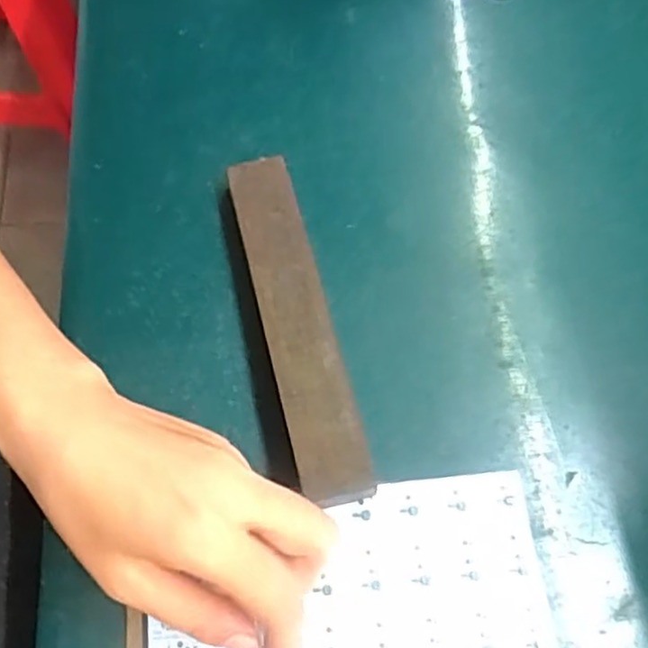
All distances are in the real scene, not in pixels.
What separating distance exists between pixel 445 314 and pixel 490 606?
14.4 cm

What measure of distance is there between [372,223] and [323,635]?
0.708ft

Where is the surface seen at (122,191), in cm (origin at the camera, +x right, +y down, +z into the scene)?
(-11.6, -7.5, 39.3)

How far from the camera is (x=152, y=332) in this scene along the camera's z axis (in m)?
0.351

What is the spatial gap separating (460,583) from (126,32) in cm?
38.0

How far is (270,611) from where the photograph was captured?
0.770ft

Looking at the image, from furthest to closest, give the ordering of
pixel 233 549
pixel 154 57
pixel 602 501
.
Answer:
pixel 154 57
pixel 602 501
pixel 233 549

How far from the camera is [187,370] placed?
0.343 meters

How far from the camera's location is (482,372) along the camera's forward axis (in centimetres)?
34.8

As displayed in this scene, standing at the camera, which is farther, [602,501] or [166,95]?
[166,95]

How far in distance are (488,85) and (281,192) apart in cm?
15.5

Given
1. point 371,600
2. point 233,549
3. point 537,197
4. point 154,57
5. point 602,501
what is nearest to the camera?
point 233,549

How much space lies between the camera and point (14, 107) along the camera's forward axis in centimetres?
113.0

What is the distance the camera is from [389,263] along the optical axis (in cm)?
37.5

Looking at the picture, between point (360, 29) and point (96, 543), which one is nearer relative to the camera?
point (96, 543)

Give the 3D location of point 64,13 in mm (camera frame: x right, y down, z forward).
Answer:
(-381, -452, 1021)

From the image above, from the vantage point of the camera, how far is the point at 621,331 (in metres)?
0.360

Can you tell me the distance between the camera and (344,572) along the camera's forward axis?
292 millimetres

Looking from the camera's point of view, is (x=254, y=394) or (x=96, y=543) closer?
(x=96, y=543)

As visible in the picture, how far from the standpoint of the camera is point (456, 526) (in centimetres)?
30.1

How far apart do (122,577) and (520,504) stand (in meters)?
0.174

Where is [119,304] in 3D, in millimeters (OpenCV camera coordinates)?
(-109, -10, 360)

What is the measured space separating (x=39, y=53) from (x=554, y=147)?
0.929m
